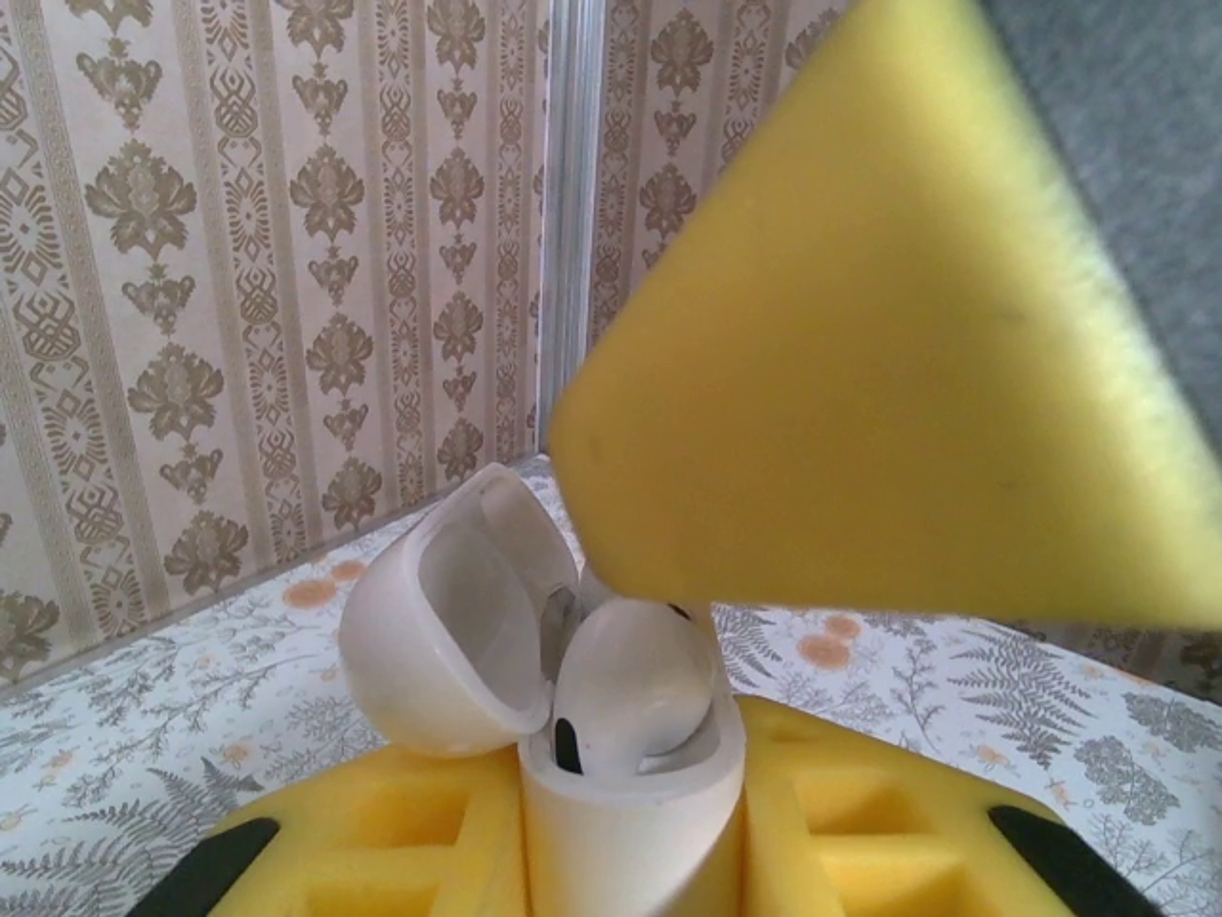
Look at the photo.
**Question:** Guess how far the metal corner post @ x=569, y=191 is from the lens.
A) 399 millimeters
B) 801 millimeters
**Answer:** B

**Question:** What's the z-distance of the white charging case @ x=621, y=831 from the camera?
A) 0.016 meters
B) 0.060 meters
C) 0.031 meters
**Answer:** B

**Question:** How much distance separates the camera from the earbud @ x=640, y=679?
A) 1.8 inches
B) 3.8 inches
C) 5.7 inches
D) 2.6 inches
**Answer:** D

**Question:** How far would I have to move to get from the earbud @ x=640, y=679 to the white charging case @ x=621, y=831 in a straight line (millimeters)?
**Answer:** 13 millimeters

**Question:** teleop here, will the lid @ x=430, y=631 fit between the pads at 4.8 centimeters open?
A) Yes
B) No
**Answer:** A

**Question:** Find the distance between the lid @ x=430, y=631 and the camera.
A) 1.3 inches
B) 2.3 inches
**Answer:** B

